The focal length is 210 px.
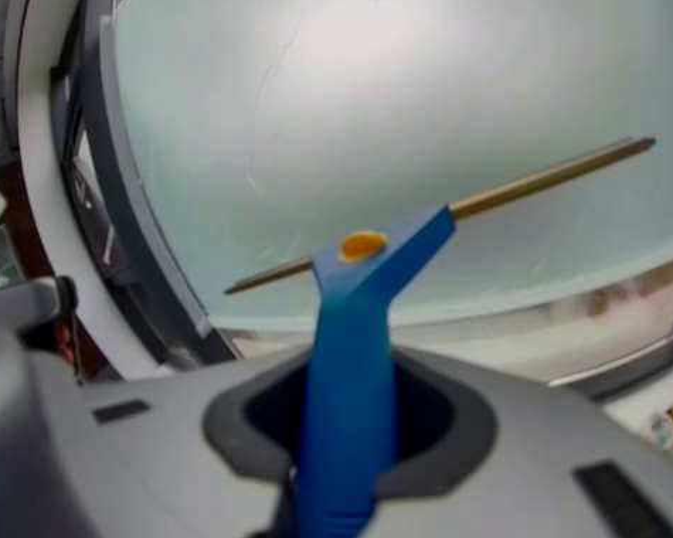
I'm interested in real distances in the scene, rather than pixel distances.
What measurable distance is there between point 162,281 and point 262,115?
0.615 meters

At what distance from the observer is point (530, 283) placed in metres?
0.300

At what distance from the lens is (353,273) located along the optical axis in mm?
102

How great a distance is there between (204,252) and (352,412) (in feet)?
1.974

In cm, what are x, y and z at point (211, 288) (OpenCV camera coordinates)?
(-38.5, 6.6, 61.7)

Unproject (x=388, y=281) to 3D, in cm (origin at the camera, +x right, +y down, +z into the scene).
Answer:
(2.5, 0.6, 9.9)

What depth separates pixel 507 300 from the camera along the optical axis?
12.91 inches

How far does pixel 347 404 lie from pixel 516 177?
0.346 m

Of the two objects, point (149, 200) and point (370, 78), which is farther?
point (149, 200)

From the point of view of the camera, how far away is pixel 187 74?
11.48 inches

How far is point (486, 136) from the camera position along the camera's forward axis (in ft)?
0.713

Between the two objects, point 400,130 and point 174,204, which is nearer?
point 400,130

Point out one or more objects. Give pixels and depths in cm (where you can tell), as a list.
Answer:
- glass [431, 70]
- blue handle [347, 380]: 8.0 cm
- blade [516, 190]: 9.4 cm

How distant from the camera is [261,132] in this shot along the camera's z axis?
31.8 cm

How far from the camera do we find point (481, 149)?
0.752ft

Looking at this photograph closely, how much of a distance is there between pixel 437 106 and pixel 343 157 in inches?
6.14

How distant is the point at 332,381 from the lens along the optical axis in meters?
0.081

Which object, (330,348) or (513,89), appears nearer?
(330,348)
